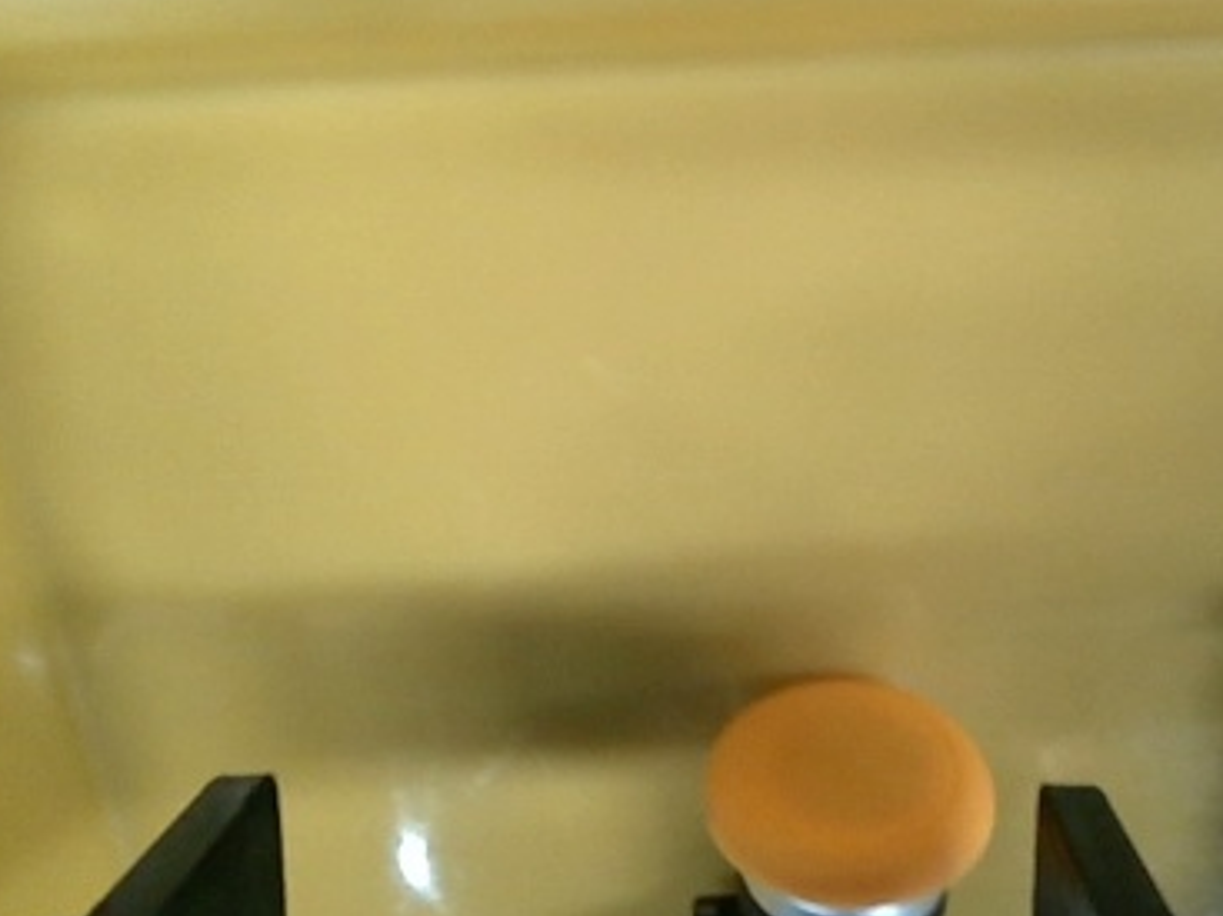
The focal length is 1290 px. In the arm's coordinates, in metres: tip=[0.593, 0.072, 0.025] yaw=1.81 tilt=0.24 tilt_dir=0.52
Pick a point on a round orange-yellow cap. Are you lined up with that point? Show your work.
Round orange-yellow cap: pixel (844, 797)
Where the gripper would land: (669, 695)
Error right in the picture ~ 0.023 m
Error up in the picture ~ -0.003 m
Picture right, in the arm's axes = (cos(yaw), sin(yaw)) = (cos(1.81), sin(1.81)) = (-0.237, 0.972)
Picture up, in the arm's axes = (-sin(yaw), cos(yaw)) = (-0.972, -0.237)
Move = error right * picture right + error up * picture up = 0.023 * (-0.237, 0.972) + (-0.003) * (-0.972, -0.237) = (-0.003, 0.023) m
Goal = tip + move = (0.593, 0.072) + (-0.003, 0.023) = (0.590, 0.095) m
Length of the move = sqrt((-0.003)**2 + 0.023**2) = 0.023 m
Lined up (within 0.02 m)? 0.023 >= 0.02, so no
